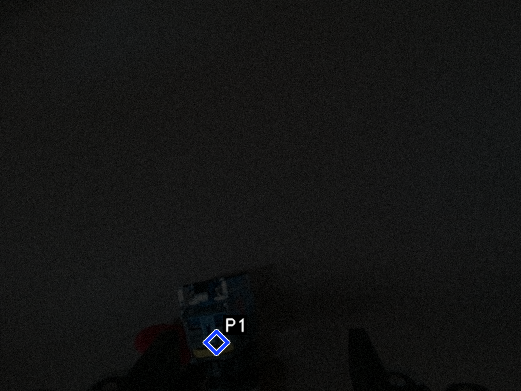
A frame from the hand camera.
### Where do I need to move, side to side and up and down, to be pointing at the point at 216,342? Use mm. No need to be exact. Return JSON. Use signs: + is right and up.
{"right_mm": -25, "up_mm": -8}

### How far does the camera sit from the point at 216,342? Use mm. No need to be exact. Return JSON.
{"value_mm": 178}

